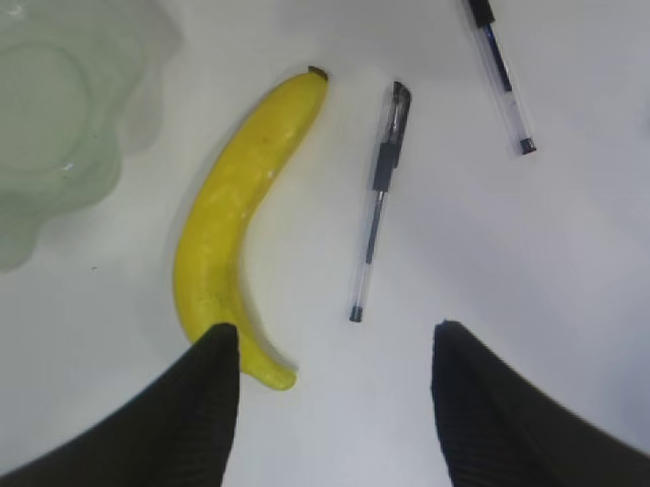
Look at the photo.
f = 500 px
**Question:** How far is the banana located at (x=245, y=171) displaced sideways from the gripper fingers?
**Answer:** Left: 51 mm

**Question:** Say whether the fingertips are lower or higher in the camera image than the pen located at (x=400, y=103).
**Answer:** Lower

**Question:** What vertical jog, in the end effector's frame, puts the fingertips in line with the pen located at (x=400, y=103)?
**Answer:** Up: 32 mm

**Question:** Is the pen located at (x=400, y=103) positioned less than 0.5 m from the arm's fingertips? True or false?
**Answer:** True

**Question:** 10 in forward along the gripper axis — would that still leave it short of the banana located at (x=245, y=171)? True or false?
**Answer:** False

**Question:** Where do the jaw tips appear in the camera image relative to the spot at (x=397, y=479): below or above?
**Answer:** Above

